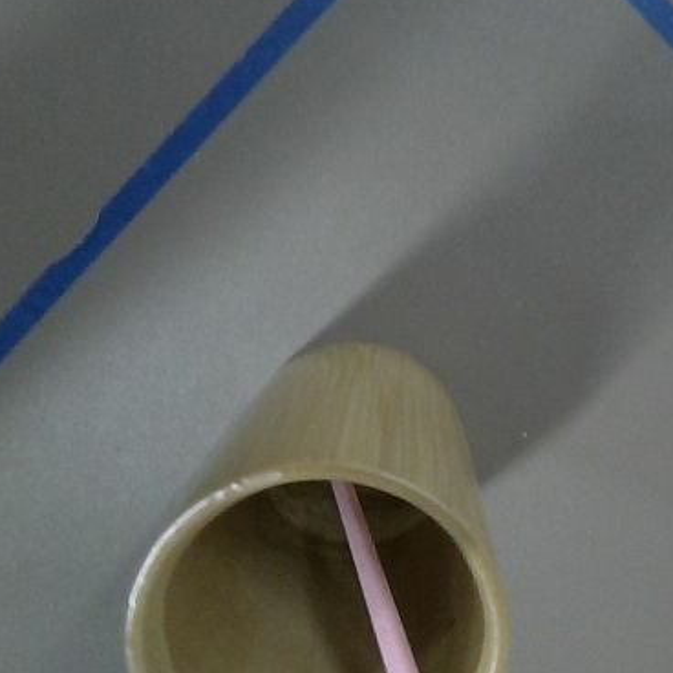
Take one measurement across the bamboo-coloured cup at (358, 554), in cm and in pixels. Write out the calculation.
True size ≈ 7.2 cm
Edges: (150, 554), (491, 554)
Size in the image = 491 - 150 = 341 px
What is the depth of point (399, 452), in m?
0.19
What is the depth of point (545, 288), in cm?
29.9
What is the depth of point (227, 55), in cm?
28.2
